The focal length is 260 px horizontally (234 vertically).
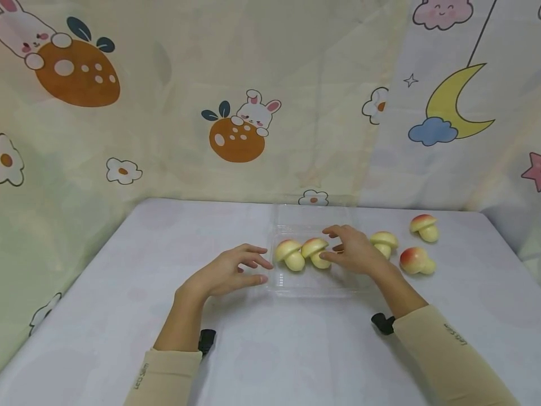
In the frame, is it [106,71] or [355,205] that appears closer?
[106,71]

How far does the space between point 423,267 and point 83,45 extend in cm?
80.1

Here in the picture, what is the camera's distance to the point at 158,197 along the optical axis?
0.816m

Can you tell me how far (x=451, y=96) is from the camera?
1.699 ft

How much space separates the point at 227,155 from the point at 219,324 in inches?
16.44

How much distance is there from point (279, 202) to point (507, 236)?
1.998ft

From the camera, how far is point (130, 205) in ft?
2.549

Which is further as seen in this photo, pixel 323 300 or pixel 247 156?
pixel 247 156

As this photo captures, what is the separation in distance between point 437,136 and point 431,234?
262mm

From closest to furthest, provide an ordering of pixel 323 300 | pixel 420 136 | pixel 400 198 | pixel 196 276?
1. pixel 196 276
2. pixel 323 300
3. pixel 420 136
4. pixel 400 198

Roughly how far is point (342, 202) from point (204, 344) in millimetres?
524

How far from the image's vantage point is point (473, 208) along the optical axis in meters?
0.708

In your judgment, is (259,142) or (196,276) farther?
(259,142)

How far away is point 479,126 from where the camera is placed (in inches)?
21.75

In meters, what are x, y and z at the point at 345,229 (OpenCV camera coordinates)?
(0.152, 0.060, 0.522)

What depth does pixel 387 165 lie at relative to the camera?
66.0cm

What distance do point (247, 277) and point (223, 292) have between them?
0.165 feet

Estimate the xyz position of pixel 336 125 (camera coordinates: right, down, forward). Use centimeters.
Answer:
(15.4, -20.0, 60.0)

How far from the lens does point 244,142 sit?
0.629 m

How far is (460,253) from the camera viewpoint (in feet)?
1.955

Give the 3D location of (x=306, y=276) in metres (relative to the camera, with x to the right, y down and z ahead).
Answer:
(0.079, 0.178, 0.573)

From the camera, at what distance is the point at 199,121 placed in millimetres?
613

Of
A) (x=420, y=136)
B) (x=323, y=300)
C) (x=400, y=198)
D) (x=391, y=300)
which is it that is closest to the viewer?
(x=391, y=300)
